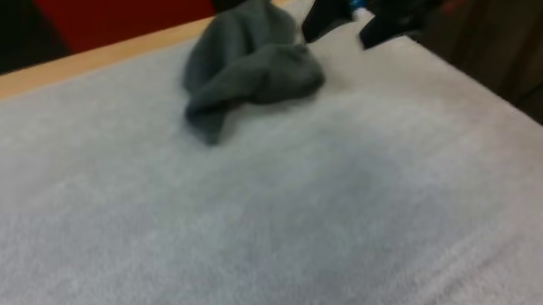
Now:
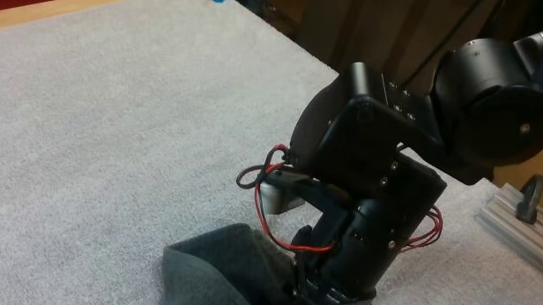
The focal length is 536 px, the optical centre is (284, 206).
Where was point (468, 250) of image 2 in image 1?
out of view
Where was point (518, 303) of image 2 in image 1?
out of view
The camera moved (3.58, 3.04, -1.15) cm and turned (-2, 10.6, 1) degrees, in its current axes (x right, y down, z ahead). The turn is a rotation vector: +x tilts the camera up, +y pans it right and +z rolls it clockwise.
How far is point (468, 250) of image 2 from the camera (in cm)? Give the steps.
In image 1: out of view, so can't triangulate
Depth by eye ≈ 54.5 cm
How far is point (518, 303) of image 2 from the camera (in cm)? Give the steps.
In image 1: out of view, so can't triangulate
Depth by eye ≈ 52.0 cm
